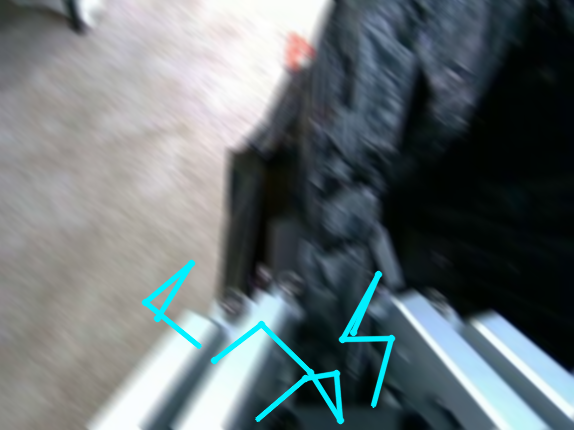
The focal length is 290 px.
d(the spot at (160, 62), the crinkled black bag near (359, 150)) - 76.2 centimeters
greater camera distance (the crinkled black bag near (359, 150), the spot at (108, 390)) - The spot at (108, 390)
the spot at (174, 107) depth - 65.7 centimeters
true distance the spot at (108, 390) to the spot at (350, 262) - 39.7 centimeters
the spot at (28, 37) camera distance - 67.7 centimeters
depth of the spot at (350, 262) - 9.3 centimeters
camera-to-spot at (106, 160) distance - 54.3 centimeters
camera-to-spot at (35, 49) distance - 66.0 centimeters
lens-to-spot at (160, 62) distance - 72.9 centimeters
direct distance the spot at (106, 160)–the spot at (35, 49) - 33.2 centimeters
